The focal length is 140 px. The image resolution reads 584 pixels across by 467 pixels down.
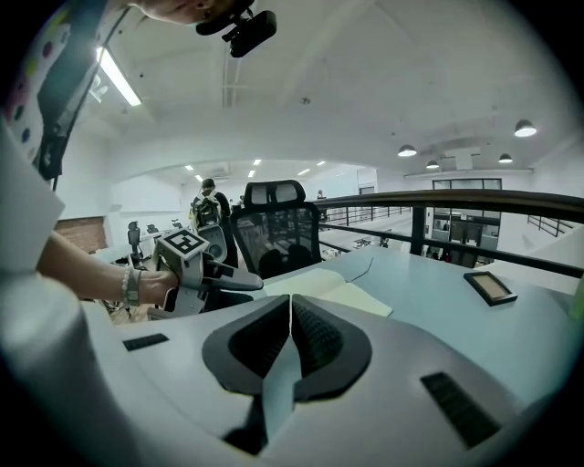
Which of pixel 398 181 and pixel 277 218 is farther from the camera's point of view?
pixel 398 181

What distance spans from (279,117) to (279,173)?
2380 mm

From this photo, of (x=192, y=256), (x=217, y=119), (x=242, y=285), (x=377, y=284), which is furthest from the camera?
(x=217, y=119)

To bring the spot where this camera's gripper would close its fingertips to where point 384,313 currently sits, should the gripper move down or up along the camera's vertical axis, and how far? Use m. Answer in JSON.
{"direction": "down", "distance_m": 0.124}

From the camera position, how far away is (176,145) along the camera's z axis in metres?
1.956

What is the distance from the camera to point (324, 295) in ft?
1.076

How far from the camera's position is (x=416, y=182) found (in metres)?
4.294

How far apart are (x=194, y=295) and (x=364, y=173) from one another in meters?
5.537

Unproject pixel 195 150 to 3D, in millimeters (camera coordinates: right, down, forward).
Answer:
(-1928, -1562, 2156)

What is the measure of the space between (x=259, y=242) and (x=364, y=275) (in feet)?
1.666

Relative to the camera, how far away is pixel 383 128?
8.901 ft

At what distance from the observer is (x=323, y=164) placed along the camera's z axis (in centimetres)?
486.1

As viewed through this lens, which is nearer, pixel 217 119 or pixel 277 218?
pixel 277 218

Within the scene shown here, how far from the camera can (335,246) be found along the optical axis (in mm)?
1122

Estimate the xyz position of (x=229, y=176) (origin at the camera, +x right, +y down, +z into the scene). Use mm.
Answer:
(-2276, -1907, 4459)

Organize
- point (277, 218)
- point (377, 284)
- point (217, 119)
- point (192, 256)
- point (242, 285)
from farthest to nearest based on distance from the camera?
point (217, 119), point (277, 218), point (377, 284), point (242, 285), point (192, 256)

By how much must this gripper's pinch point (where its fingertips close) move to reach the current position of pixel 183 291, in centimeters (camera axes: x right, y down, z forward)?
(-14.5, 3.2, 4.6)

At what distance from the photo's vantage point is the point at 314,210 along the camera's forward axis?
0.828 m

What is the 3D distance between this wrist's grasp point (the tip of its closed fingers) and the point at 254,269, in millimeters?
594

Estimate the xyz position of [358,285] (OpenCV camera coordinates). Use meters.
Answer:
(0.182, 0.158, 0.352)

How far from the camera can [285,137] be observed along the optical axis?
2.722 meters

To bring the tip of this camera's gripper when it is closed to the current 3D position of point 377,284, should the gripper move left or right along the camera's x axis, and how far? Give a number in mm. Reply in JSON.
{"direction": "right", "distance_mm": 247}

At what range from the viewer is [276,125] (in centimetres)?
252.7

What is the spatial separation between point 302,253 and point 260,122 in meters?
2.982

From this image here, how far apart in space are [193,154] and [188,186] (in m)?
2.903

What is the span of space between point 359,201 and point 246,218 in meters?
0.669

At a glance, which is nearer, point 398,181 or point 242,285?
point 242,285
